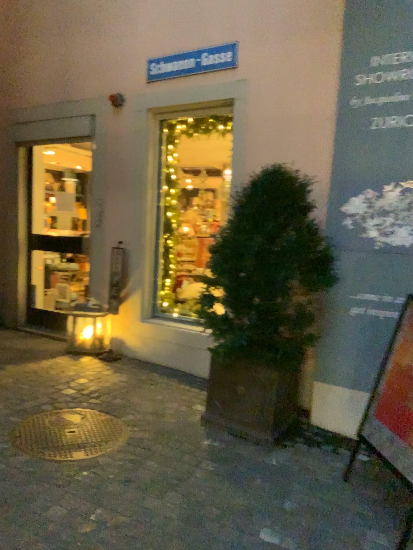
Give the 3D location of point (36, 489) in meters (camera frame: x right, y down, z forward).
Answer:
(-0.82, 1.08, 2.24)

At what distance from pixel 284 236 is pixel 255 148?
116 centimetres

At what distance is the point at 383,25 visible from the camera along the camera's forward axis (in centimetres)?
315

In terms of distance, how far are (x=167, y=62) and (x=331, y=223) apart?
7.23 ft

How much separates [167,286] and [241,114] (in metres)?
1.79

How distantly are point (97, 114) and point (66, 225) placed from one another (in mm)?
1176

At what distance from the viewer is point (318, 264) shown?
2992 millimetres

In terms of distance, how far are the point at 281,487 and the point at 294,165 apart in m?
2.31

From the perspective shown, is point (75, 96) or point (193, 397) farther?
point (75, 96)

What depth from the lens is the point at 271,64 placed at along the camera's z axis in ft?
12.1

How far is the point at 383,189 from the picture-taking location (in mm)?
3150

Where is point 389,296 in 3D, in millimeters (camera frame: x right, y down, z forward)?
(1250, 188, 3127)

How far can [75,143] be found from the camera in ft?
15.4

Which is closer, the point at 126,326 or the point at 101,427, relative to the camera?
the point at 101,427

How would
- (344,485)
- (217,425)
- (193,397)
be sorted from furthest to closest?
(193,397) > (217,425) > (344,485)

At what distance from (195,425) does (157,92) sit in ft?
9.69

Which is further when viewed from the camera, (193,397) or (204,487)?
(193,397)

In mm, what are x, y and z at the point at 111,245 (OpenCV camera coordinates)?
(-943, -242, 4617)

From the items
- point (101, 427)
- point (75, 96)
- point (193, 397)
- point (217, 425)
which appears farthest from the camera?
point (75, 96)

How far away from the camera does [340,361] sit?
10.8ft

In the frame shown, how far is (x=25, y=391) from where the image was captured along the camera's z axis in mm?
3402

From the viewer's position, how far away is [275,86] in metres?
3.67

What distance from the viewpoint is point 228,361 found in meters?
3.05
